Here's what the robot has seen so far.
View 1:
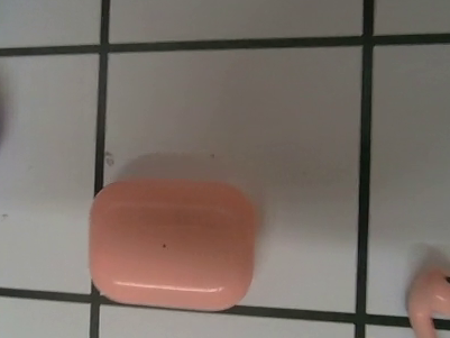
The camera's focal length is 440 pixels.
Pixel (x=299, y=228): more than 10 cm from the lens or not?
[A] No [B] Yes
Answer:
[B]
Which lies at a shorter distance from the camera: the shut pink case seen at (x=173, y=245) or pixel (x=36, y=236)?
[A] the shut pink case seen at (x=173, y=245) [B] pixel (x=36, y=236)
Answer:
[A]
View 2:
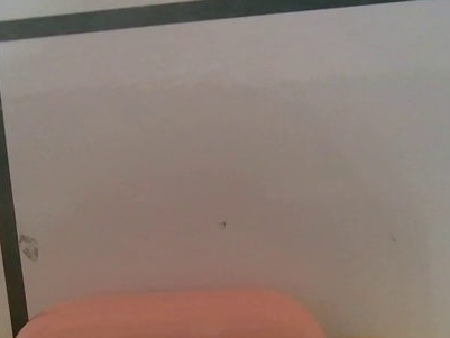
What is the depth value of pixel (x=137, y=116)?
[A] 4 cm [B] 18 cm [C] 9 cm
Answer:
[C]
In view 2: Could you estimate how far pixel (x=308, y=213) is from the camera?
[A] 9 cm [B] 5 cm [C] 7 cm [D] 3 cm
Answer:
[A]
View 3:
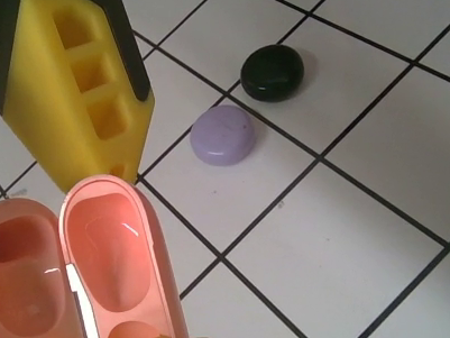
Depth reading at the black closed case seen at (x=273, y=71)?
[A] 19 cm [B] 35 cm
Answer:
[B]
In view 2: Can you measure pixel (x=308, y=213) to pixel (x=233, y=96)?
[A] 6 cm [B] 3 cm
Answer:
[B]
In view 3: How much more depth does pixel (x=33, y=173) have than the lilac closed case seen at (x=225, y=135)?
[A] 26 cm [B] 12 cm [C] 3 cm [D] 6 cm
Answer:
[D]
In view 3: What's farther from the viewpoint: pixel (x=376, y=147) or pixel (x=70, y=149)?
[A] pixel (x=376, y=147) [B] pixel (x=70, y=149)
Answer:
[A]
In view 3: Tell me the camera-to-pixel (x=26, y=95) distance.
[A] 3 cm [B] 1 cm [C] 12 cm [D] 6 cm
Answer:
[C]
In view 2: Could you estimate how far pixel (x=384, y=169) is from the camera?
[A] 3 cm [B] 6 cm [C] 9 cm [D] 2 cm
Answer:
[C]
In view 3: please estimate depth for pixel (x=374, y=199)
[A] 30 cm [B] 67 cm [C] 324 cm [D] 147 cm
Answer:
[A]
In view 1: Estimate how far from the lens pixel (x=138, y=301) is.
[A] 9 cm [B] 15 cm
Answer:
[B]
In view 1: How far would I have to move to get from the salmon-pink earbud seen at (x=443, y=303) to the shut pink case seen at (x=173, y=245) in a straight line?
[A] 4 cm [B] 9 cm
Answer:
[B]
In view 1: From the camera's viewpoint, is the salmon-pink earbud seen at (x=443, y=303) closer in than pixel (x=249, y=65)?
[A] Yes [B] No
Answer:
[A]
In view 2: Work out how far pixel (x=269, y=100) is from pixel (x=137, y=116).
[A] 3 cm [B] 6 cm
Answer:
[A]
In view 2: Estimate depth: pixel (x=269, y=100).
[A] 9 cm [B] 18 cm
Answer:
[A]
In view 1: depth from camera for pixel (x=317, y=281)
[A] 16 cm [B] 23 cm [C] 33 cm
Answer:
[A]
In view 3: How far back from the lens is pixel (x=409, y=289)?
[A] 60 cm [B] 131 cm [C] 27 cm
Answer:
[C]
